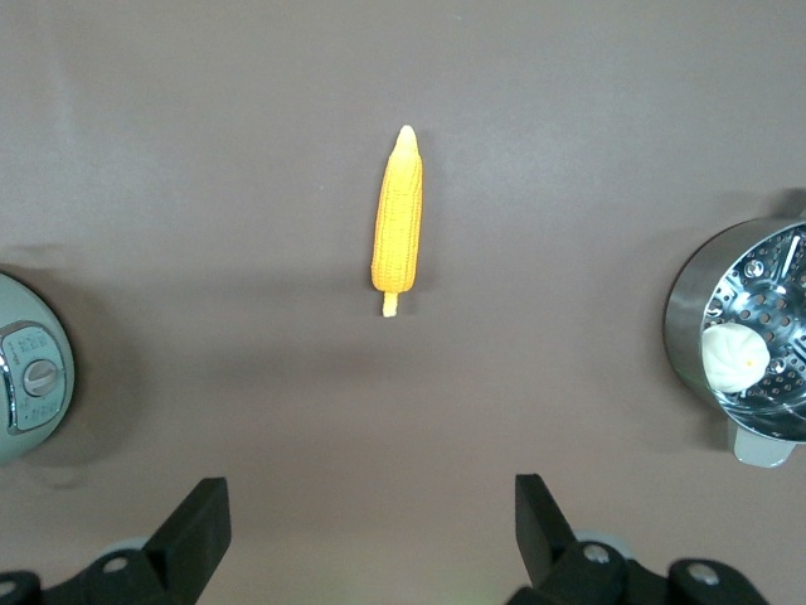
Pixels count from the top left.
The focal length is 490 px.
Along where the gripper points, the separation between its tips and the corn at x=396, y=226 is 37 cm.
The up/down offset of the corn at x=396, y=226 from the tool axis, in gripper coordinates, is 10 cm up.
